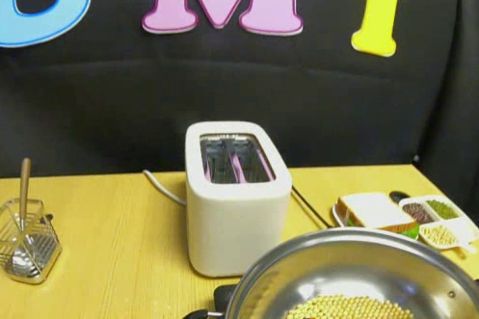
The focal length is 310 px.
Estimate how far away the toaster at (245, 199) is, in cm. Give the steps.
True size ≈ 11.6 cm
Edge pixels: (185, 197), (288, 202)
Size in pixels = √((288 - 185)² + (202 - 197)²) = 103 px
Depth = focal length × true size / size in pixels = 310 × 11.6 / 103 = 34.9 cm
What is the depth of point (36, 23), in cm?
49.6
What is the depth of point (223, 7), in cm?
56.2
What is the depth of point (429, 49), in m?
0.674
